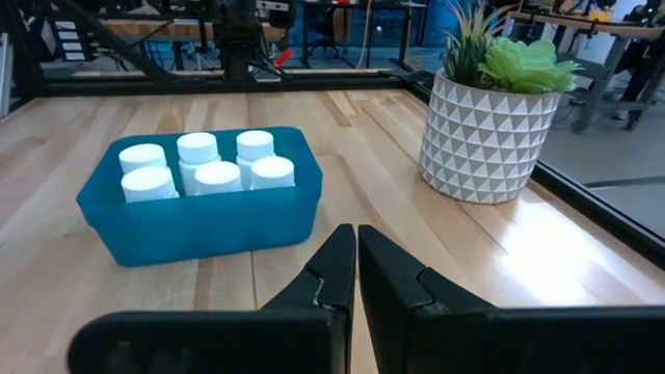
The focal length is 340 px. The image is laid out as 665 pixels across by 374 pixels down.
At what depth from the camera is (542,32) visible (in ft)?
10.667

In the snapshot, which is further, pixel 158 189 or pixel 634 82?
pixel 634 82

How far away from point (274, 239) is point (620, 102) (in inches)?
158.70

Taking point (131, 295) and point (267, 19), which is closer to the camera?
point (131, 295)

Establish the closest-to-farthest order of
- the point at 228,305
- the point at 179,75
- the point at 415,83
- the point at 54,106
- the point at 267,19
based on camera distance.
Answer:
the point at 228,305 → the point at 267,19 → the point at 54,106 → the point at 179,75 → the point at 415,83

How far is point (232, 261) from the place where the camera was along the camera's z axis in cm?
29.2

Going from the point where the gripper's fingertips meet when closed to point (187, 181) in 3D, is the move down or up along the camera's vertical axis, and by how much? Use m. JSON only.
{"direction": "up", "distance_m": 0.023}

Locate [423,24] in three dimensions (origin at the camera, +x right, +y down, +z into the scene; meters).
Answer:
(1.390, -2.416, 5.051)

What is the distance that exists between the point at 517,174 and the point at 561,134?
3.096 meters

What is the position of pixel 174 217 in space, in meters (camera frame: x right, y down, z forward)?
(-0.121, 0.025, 0.263)

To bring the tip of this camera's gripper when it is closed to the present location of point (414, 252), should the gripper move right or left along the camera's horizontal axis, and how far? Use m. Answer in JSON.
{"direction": "right", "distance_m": 0.066}

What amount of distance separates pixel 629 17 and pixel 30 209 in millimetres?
4063

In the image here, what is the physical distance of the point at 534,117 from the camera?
1.081ft

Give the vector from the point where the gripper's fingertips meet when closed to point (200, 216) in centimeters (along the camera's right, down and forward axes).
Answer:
(-11.4, 0.6, 15.9)

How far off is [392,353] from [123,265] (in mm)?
281

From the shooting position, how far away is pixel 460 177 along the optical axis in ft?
1.225

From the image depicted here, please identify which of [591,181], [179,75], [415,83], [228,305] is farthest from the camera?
[591,181]

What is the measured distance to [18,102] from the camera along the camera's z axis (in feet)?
1.912

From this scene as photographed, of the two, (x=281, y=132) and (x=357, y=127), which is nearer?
(x=281, y=132)

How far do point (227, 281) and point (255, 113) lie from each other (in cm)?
38.2

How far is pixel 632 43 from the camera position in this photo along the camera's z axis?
3130 millimetres

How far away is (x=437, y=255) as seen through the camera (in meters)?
0.310

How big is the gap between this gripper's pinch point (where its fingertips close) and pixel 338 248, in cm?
2.4

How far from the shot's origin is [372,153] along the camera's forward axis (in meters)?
0.485

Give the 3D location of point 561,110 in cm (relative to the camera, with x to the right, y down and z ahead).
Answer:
(224.2, -73.1, 326.2)

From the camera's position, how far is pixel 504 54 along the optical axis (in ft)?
1.063

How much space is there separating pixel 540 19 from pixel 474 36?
3315 mm
